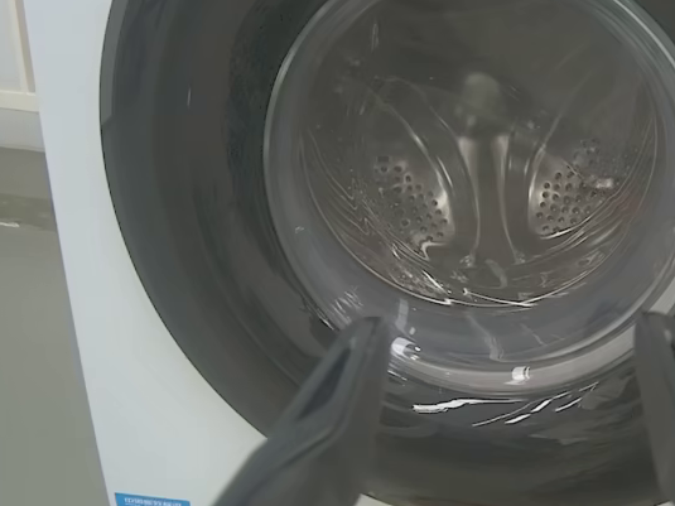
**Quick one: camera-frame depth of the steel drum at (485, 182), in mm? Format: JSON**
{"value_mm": 469}

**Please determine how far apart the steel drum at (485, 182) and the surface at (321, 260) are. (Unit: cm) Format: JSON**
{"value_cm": 14.2}

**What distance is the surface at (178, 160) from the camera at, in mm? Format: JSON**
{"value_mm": 446}

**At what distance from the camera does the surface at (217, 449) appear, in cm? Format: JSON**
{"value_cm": 57.7}

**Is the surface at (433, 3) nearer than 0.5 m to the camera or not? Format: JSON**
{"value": true}

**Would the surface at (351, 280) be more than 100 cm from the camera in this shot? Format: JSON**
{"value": false}

